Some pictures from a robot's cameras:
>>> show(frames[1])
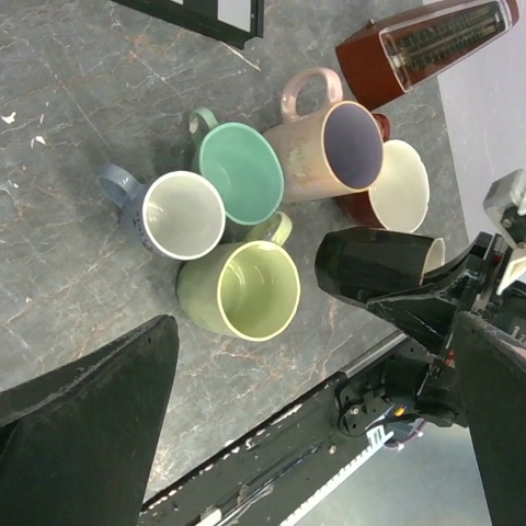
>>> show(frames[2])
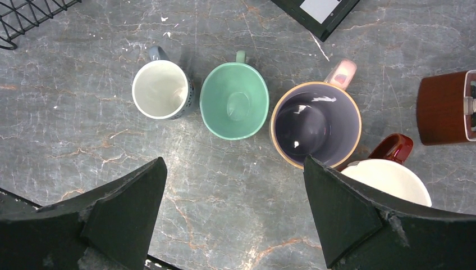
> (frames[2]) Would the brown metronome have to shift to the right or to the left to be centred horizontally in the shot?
left
